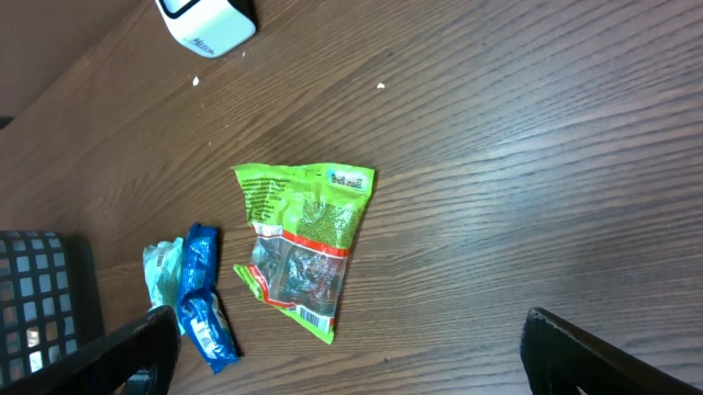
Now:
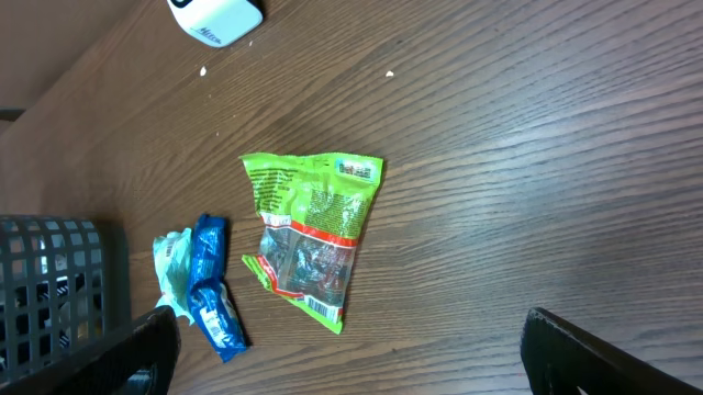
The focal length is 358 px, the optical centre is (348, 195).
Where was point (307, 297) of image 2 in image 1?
[298, 307]
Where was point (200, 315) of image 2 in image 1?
[191, 325]
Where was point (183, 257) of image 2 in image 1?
[175, 267]
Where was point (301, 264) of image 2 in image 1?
[293, 274]
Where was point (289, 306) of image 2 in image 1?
[281, 316]
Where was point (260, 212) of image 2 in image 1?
[252, 222]
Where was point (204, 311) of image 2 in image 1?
[195, 321]
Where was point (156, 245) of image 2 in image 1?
[146, 255]
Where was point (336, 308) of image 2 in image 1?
[328, 318]
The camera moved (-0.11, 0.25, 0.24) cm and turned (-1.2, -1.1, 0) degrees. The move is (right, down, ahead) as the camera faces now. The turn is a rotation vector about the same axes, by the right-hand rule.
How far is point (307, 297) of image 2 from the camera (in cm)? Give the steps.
Same point in image 1: (298, 307)
Lens distortion: small
Corrected for the turn = (298, 307) rotated by (1.2, 1.1, 0) degrees = (305, 299)
Shift in x = 305 - 307 = -2 px, too small to triangulate
Depth ≈ 37.4 cm
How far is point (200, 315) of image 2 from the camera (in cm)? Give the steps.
Same point in image 1: (191, 325)
Lens distortion: small
Corrected for the turn = (191, 325) rotated by (1.2, 1.1, 0) degrees = (200, 316)
Shift in y = 316 - 315 = 1 px, too small to triangulate
Depth ≈ 44.6 cm
